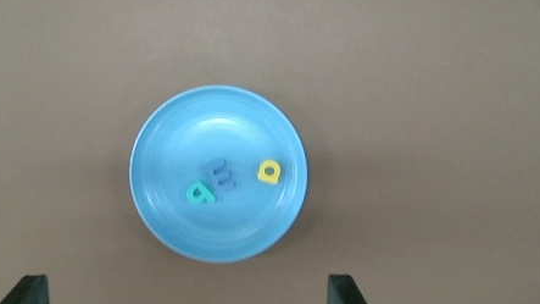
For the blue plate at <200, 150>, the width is 0.20 m.
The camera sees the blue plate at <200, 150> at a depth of 0.55 m.
